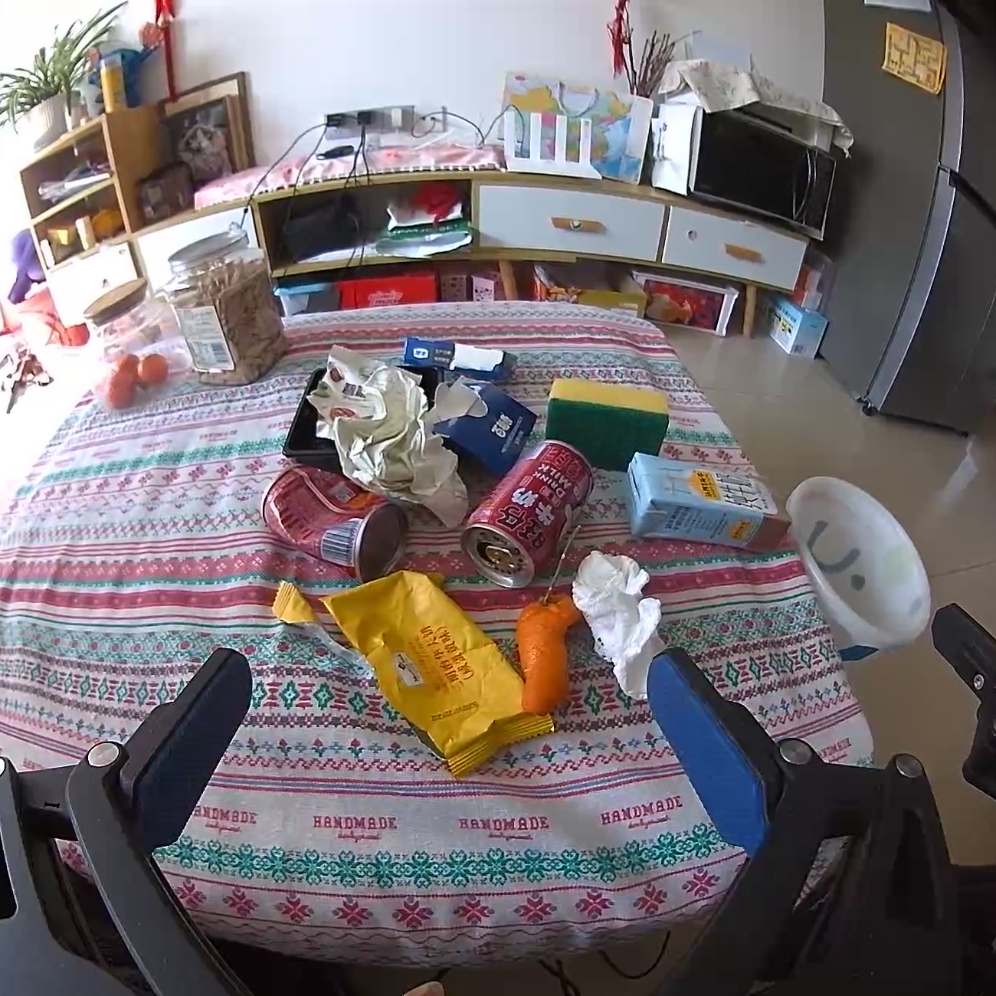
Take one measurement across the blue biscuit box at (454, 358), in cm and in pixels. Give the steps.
Physical span ≈ 9.5 cm
Endpoints: (404, 350), (513, 368)
Span in pixels = √((513 − 404)² + (368 − 350)²) = 110 px
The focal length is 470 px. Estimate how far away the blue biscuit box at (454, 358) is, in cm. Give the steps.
Depth = focal length × physical span ÷ span in pixels = 470 × 9.5 ÷ 110 = 40.6 cm
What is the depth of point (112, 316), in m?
0.355
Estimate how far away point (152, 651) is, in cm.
23.9
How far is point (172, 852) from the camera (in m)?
0.161
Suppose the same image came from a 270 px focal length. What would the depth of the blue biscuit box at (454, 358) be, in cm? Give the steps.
Depth = focal length × physical span ÷ span in pixels = 270 × 9.5 ÷ 110 = 23.3 cm
